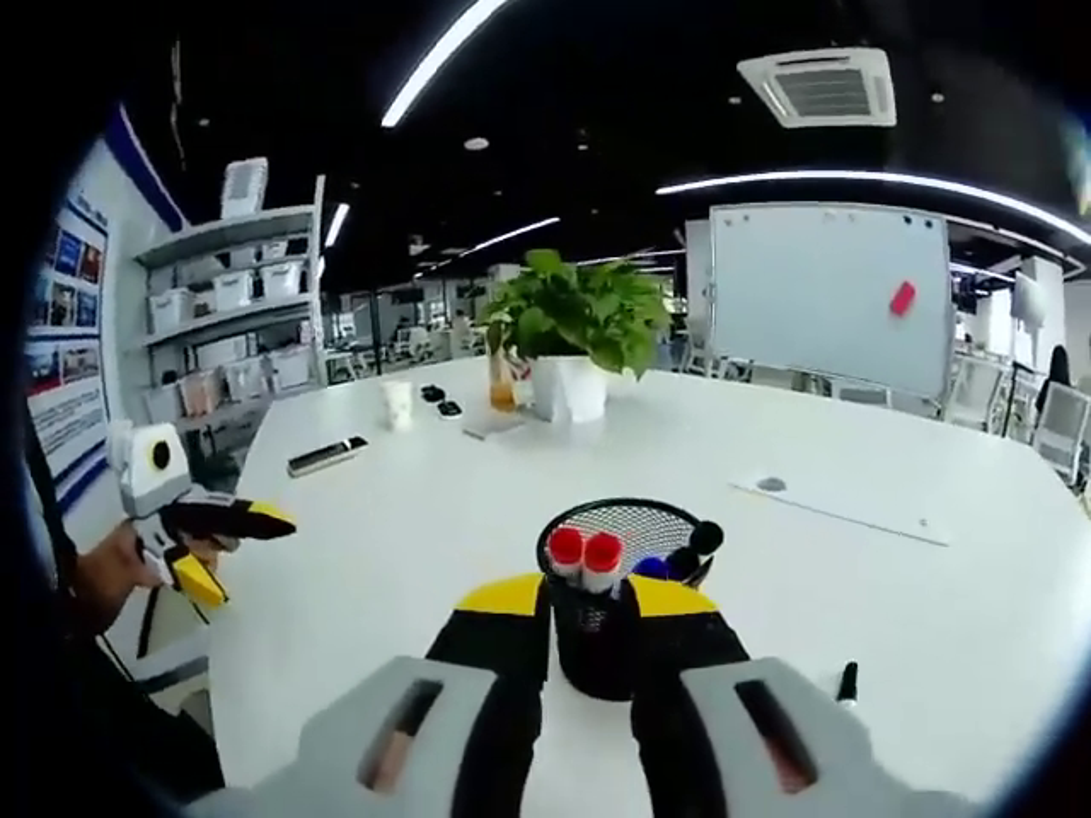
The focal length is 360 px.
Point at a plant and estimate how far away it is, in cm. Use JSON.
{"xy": [604, 311], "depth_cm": 54.8}
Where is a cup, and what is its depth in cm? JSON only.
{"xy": [396, 391], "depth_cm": 68.1}
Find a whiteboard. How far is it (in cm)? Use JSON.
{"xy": [808, 276], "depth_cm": 92.9}
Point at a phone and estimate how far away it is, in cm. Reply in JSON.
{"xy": [343, 450], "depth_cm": 56.0}
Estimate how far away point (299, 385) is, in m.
1.75
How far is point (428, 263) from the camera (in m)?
4.92
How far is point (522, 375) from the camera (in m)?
0.79
